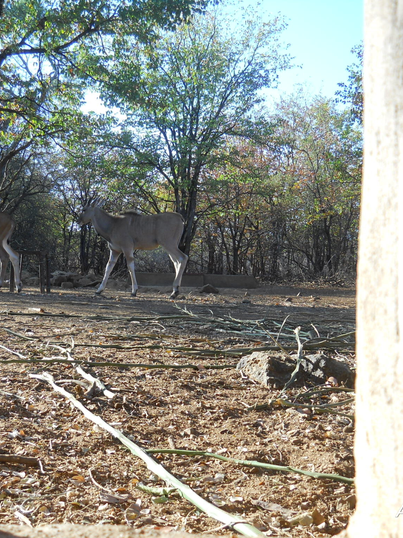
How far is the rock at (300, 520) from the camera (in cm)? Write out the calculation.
Edge pixels: (288, 520), (313, 520)
Actual span ≈ 8.6 cm
Span in pixels = 313 - 288 = 25 px
Focal length ≈ 510 px
Depth = focal length * actual span / span in pixels = 510 * 8.6 / 25 = 175.4 cm
